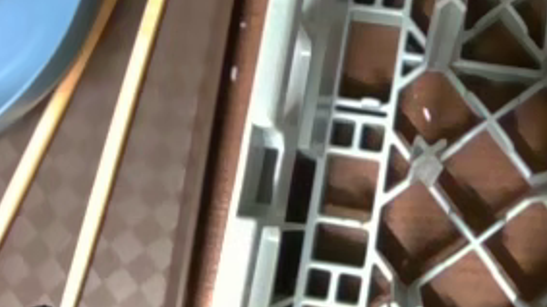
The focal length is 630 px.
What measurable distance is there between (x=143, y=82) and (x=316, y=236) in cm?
11.5

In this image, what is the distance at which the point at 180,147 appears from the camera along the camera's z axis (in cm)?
31.0

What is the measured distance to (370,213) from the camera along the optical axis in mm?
285

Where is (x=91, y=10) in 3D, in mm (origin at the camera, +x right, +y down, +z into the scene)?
(-82, -66, 299)

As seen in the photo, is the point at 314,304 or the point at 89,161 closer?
the point at 314,304

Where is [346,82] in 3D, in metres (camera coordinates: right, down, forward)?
(0.036, -0.034, 0.298)

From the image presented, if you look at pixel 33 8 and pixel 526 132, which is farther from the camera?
pixel 33 8

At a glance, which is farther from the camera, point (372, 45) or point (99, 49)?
point (99, 49)

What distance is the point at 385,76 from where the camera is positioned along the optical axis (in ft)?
0.967

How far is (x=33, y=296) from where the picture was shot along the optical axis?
1.030 feet

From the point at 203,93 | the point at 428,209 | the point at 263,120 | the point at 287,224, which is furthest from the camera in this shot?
the point at 203,93

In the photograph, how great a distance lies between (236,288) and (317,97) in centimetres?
9.4

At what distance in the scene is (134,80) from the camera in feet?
1.038

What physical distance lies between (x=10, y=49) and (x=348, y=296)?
0.206m

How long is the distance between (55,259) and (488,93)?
0.218m

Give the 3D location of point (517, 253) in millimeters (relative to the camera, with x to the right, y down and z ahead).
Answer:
(111, 46, 276)

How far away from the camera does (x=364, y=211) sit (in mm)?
287

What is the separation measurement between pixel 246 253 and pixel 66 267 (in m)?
0.145

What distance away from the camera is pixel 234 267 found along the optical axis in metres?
0.199

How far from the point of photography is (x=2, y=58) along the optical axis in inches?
12.96

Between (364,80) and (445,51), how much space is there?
0.179 feet

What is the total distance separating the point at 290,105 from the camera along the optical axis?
8.86 inches

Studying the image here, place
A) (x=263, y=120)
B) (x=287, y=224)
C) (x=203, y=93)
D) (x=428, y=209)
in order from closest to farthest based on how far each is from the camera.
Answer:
(x=263, y=120) → (x=287, y=224) → (x=428, y=209) → (x=203, y=93)
